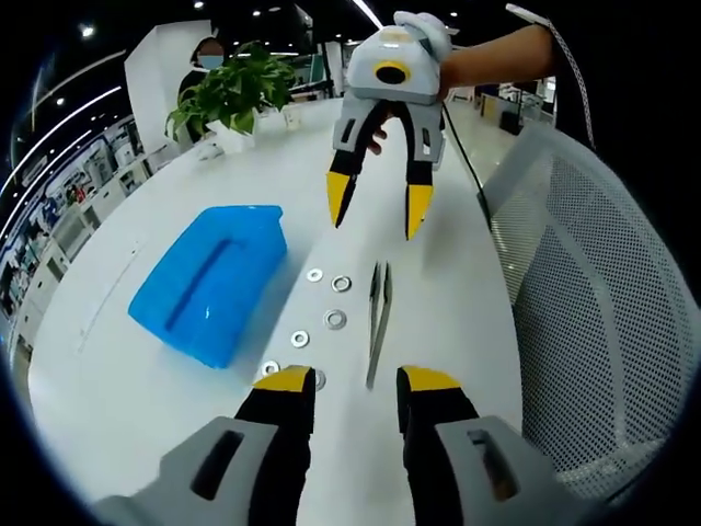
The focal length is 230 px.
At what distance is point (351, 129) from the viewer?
181 millimetres

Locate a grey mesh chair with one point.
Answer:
(613, 317)

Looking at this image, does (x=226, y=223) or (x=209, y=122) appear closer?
(x=226, y=223)

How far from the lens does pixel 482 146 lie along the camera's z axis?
104.38 inches

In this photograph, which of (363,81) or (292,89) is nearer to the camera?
(363,81)

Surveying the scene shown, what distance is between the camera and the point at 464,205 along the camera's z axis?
0.299 meters

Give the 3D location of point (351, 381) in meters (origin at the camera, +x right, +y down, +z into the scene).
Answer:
(-0.003, 0.086, 0.154)

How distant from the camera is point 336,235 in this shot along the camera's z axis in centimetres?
26.8

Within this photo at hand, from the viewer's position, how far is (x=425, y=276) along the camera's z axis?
0.216 meters

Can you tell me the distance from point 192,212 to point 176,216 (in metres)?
0.045

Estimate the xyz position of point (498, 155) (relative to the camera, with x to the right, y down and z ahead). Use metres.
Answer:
(1.943, -1.472, 2.436)

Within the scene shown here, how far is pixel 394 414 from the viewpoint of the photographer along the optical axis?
0.439ft

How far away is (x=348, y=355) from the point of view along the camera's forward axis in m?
0.168

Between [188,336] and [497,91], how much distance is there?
20.529ft

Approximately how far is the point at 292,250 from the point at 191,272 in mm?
130

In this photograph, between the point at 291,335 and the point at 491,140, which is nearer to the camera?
the point at 291,335

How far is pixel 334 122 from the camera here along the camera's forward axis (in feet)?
2.342

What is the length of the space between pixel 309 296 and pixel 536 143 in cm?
34.9
